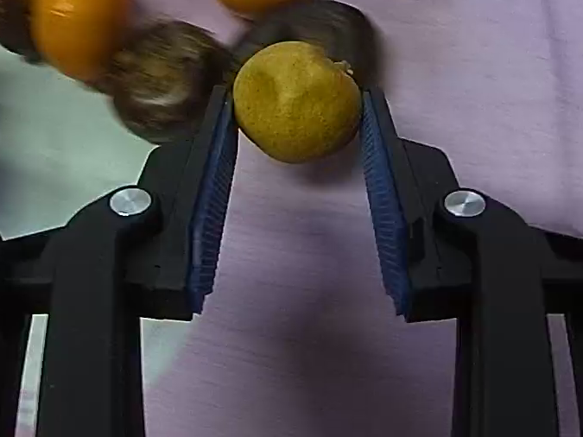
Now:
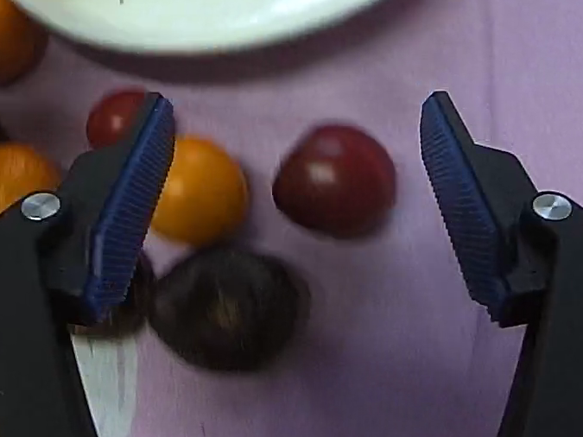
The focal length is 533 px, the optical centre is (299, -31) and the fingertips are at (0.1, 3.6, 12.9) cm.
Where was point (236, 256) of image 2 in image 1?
[309, 7]
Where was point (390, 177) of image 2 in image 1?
out of view
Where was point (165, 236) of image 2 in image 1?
[235, 10]
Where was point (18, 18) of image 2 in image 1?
out of view
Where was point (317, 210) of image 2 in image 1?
out of view
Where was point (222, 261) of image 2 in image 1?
[296, 13]
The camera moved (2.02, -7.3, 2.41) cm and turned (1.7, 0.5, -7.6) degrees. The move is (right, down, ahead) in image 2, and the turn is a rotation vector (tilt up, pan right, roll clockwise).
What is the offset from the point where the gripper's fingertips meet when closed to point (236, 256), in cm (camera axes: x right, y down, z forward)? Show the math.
Same point in image 1: (309, 7)
Lens distortion: too large to triangulate
Estimated depth ≈ 14.5 cm
Right of the camera ≈ -1.9 cm
Down from the camera ≈ 8.8 cm
Offset = (right, down, depth) − fingertips = (-1.9, 8.8, 14.5) − (0.1, 3.6, 12.9) = (-2.0, 5.2, 1.6) cm
Between the fingers? no
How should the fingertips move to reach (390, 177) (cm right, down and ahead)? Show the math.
Same point in image 1: out of view, so can't triangulate
Estimated depth ≈ 15.5 cm
Right of the camera ≈ 2.9 cm
Down from the camera ≈ 6.5 cm
Offset = (right, down, depth) − fingertips = (2.9, 6.5, 15.5) − (0.1, 3.6, 12.9) = (2.8, 2.9, 2.6) cm
Between the fingers? no
